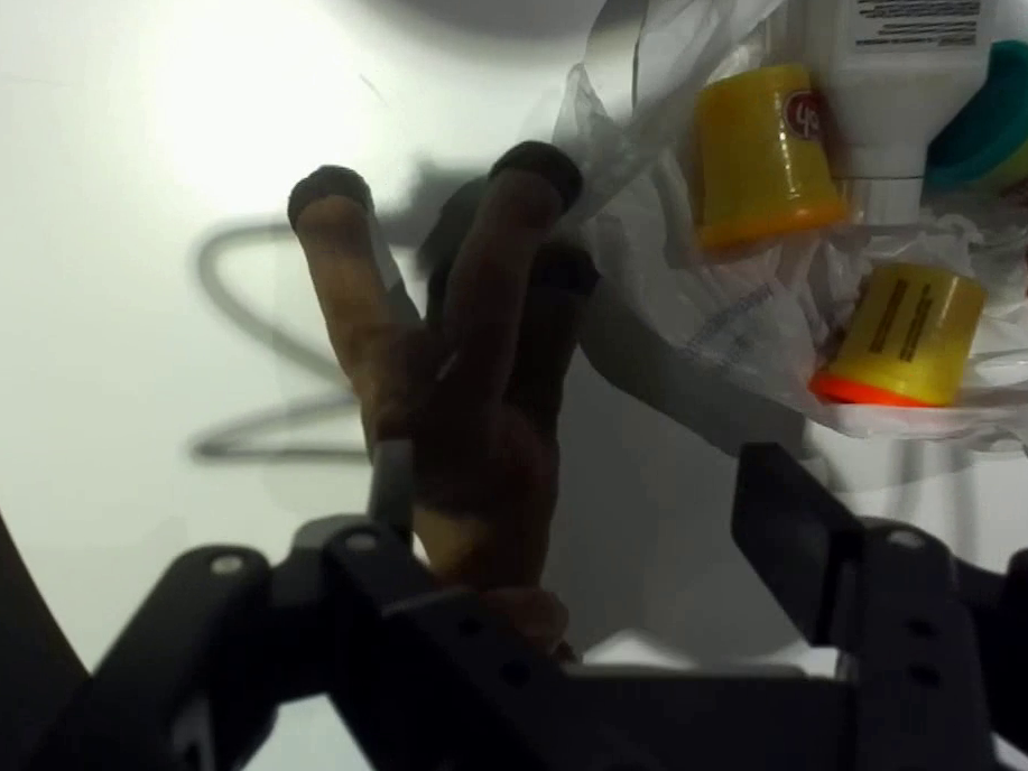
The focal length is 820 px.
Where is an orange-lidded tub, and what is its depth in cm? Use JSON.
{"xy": [907, 328], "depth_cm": 30.4}
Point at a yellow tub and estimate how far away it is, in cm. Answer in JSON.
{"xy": [761, 155], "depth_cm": 28.3}
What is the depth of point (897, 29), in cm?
27.7
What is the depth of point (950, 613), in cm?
9.7
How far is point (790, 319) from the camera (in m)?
0.321
